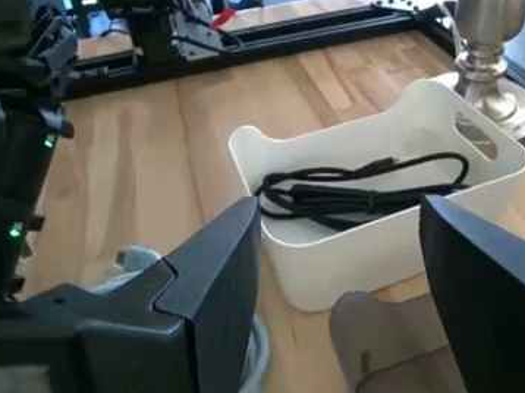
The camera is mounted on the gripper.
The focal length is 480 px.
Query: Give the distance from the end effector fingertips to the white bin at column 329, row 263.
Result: 200 mm in a straight line.
